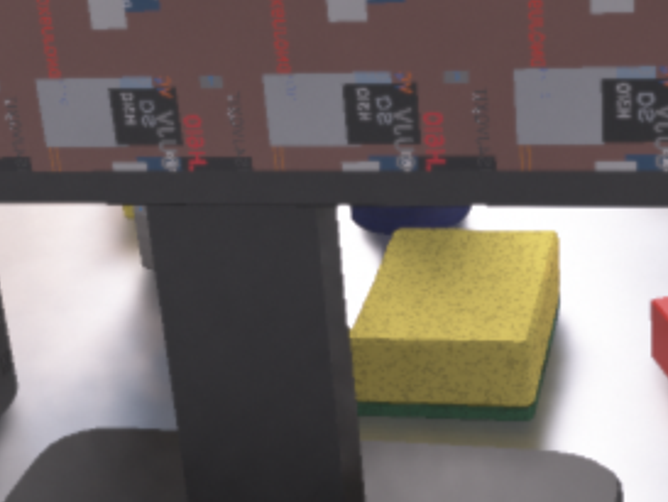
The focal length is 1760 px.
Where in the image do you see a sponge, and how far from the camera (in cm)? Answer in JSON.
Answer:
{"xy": [458, 324], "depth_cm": 68.4}

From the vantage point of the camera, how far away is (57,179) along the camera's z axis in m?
0.541

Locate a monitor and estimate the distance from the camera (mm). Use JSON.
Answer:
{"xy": [280, 67], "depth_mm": 507}

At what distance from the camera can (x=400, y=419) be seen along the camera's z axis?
68.9cm

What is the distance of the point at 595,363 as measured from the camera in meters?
0.718

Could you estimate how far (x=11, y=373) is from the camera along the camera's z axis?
71.5cm
